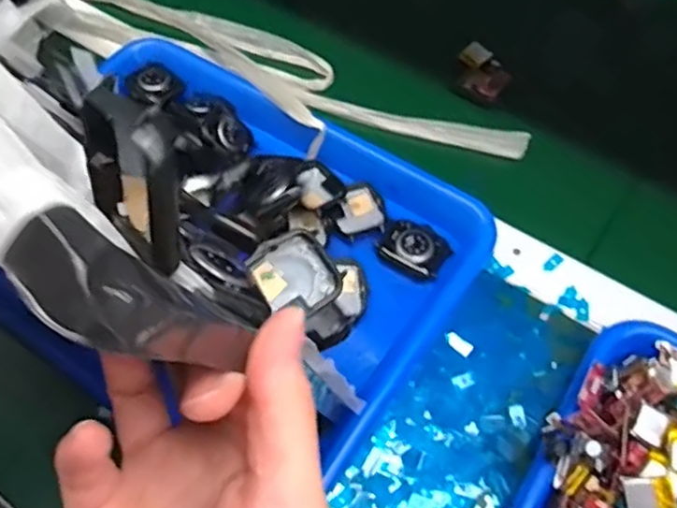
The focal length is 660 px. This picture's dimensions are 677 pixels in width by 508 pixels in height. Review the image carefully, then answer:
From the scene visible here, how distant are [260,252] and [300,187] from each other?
151 millimetres

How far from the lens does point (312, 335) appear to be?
13.78 inches

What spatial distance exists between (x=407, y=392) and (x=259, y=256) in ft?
0.53

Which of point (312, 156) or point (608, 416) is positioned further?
point (312, 156)

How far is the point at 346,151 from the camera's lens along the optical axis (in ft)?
1.54

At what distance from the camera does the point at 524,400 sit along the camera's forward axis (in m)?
0.41

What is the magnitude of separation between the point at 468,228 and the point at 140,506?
0.975 ft

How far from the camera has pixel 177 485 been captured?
20.7 cm

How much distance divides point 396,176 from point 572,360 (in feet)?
0.54

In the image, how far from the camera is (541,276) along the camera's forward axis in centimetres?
45.3

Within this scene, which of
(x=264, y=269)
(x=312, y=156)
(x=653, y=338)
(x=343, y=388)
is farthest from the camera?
(x=312, y=156)

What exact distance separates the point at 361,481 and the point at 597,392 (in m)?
0.14

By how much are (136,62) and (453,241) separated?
0.29 metres

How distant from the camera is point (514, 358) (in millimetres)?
420

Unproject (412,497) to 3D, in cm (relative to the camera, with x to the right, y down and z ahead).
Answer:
(4.2, 14.0, 37.9)

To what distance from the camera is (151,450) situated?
0.21 meters

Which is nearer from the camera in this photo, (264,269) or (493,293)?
(264,269)

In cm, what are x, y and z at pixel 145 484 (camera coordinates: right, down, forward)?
(-6.2, 7.4, 20.6)

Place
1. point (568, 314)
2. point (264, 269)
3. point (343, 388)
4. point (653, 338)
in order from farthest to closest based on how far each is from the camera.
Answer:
point (568, 314)
point (653, 338)
point (343, 388)
point (264, 269)

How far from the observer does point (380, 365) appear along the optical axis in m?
0.41

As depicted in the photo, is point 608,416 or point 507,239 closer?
point 608,416

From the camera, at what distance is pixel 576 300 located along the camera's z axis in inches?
17.35

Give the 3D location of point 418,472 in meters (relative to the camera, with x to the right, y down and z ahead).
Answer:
(0.046, 0.128, 0.385)
